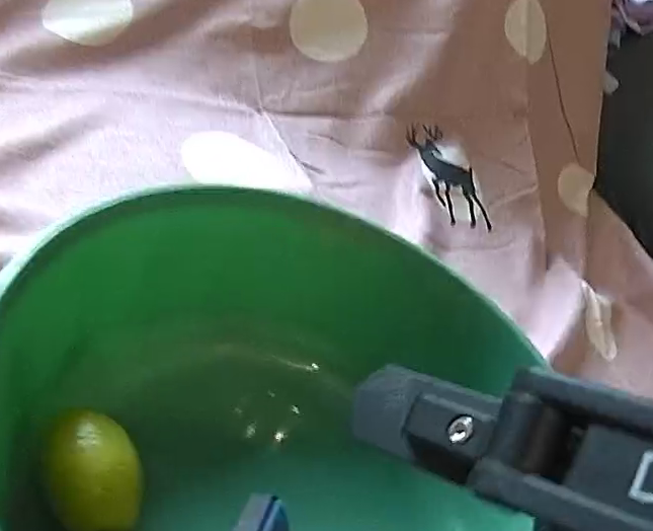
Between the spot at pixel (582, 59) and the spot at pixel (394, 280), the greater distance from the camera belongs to the spot at pixel (582, 59).
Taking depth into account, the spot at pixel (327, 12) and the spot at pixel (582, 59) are 27.1 cm apart.
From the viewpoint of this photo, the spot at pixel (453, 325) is 25.1 cm away.
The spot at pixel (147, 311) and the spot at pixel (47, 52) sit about 25.8 cm from each other.
